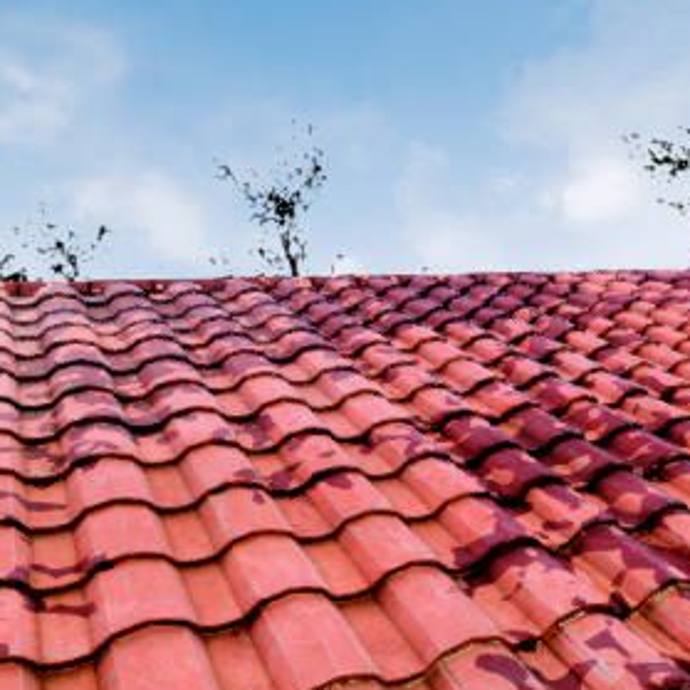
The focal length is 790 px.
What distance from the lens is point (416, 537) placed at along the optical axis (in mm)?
3798

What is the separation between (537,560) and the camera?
3594 millimetres

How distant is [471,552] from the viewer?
12.4 ft

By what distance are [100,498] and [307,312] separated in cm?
378

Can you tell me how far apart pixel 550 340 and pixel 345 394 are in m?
2.36

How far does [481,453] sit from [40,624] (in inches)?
97.5

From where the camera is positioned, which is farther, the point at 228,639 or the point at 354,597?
the point at 354,597

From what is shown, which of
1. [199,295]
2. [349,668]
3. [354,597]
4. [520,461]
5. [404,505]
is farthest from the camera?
[199,295]

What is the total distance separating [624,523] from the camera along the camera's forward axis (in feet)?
13.3

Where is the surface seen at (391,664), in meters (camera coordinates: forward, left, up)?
(3.06, -0.20, -1.25)

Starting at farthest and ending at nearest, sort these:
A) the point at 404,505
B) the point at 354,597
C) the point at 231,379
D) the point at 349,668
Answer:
the point at 231,379 > the point at 404,505 > the point at 354,597 > the point at 349,668

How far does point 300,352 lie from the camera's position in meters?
6.29

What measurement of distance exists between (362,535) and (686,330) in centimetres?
519

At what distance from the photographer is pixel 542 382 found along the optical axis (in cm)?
589

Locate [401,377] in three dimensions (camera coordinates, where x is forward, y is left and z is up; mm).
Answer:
(5830, -450, -250)

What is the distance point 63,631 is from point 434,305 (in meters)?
5.03

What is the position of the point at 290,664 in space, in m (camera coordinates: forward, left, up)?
(2.97, 0.18, -1.18)

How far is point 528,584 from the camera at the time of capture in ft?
11.3

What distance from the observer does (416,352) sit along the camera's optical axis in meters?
6.60

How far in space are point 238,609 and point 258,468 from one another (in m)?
1.28

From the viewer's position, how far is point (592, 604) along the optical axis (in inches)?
128

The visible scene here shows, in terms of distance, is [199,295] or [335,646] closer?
[335,646]
